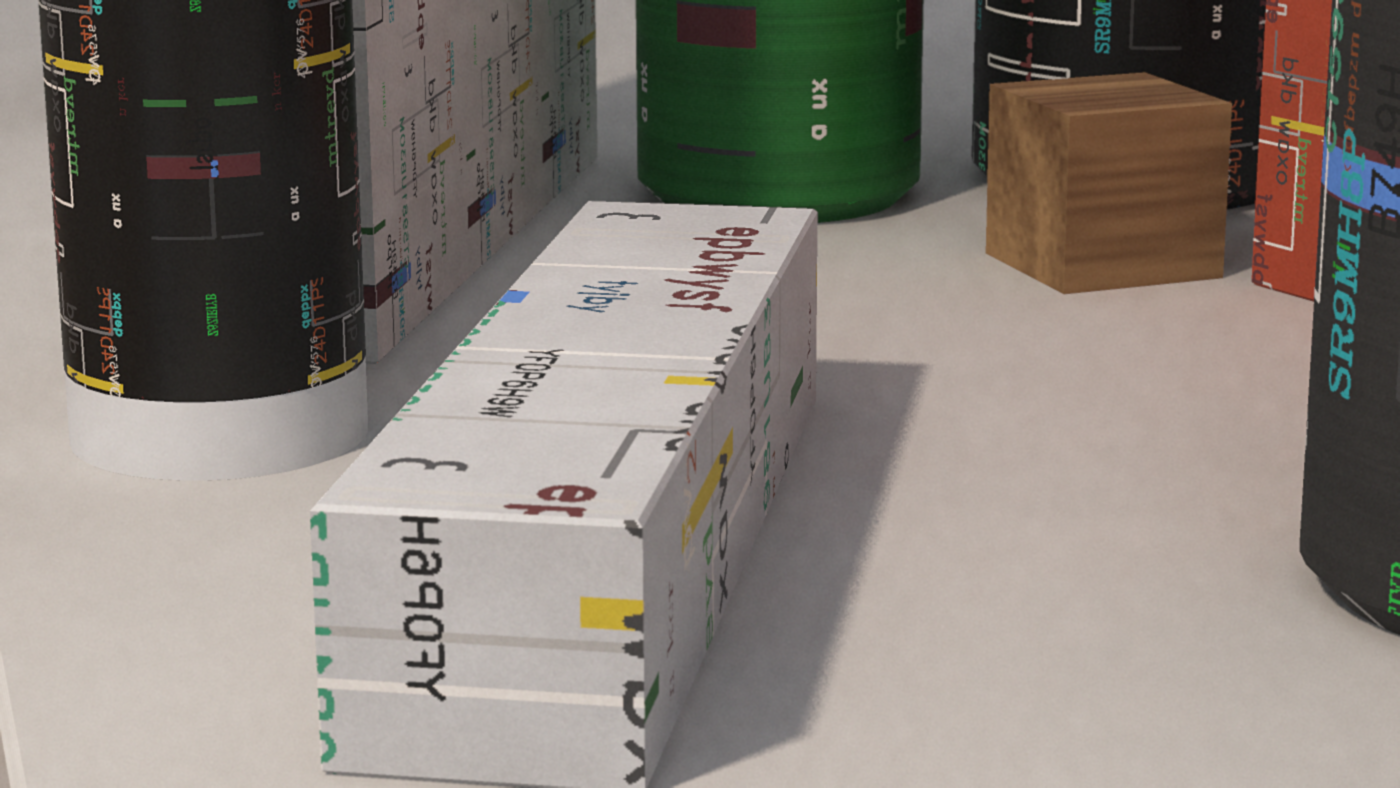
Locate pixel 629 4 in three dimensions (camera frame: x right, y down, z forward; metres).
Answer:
(-0.026, -0.142, 1.054)

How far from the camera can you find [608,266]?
1.709 ft

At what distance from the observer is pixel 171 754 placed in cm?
41.4

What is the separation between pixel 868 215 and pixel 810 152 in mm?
29

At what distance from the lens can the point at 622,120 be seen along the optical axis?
85.0 cm

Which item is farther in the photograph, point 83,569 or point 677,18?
point 677,18

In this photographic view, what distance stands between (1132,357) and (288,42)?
0.196 metres

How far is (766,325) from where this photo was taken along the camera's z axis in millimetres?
500

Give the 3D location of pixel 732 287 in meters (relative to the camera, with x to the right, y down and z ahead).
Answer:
(0.006, -0.019, 0.506)

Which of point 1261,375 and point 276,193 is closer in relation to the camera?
point 276,193

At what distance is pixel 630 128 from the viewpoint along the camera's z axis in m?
0.839

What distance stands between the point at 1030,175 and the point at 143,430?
0.760 feet

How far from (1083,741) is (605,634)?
0.244ft

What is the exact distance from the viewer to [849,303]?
651mm

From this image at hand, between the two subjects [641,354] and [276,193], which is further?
[276,193]

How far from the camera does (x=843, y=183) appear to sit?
0.718 m

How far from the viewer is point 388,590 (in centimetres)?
39.7
